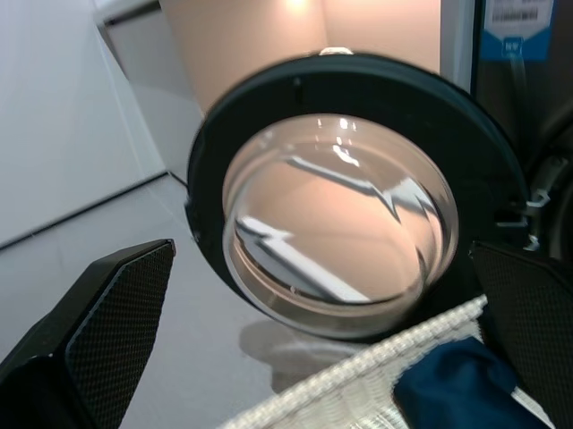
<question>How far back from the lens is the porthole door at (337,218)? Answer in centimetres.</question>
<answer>39.4</answer>
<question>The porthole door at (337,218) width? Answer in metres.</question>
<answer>0.415</answer>
